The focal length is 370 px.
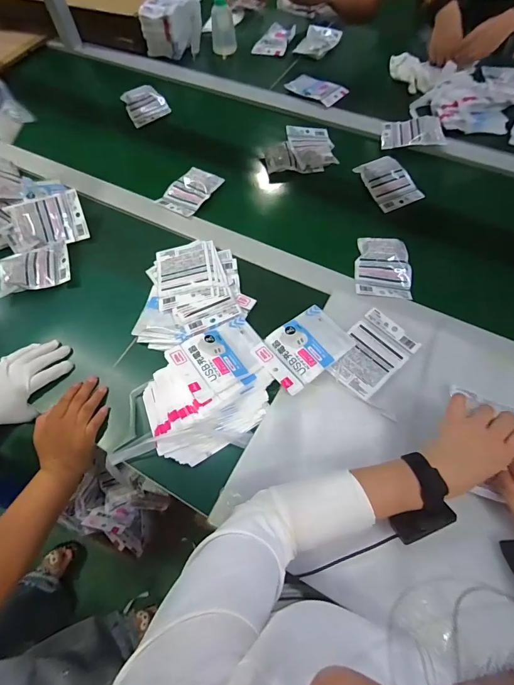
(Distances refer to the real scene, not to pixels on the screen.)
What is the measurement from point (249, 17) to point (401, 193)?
2.835 ft

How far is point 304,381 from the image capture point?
54.2 centimetres

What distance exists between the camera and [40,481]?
0.502m

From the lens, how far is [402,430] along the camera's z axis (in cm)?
49.2

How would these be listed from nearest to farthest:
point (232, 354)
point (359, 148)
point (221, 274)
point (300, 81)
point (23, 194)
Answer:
1. point (232, 354)
2. point (221, 274)
3. point (23, 194)
4. point (359, 148)
5. point (300, 81)

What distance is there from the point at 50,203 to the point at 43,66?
727 mm

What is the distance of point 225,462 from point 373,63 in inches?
53.76

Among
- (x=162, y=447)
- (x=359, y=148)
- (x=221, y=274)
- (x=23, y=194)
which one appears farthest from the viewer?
(x=359, y=148)

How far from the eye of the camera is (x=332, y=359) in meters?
0.559

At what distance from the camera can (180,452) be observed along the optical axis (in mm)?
519

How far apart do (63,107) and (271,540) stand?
1354 millimetres

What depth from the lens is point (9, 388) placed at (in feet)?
1.839

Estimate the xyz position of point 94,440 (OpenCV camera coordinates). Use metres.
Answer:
(-0.239, 0.144, 0.537)

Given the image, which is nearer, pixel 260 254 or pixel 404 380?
pixel 404 380

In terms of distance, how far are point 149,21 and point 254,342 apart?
978 mm

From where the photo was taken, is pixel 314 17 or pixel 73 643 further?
pixel 314 17

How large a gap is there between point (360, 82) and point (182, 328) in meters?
1.197

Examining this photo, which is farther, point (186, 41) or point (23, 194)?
point (186, 41)

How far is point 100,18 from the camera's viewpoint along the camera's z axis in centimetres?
101.1

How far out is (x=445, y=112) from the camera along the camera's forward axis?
0.820 meters

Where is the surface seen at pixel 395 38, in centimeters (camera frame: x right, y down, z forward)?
(43.1, -94.5, 113.8)

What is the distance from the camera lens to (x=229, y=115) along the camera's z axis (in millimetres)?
1122

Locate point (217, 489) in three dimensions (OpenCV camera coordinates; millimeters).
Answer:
(-54, 200, 499)
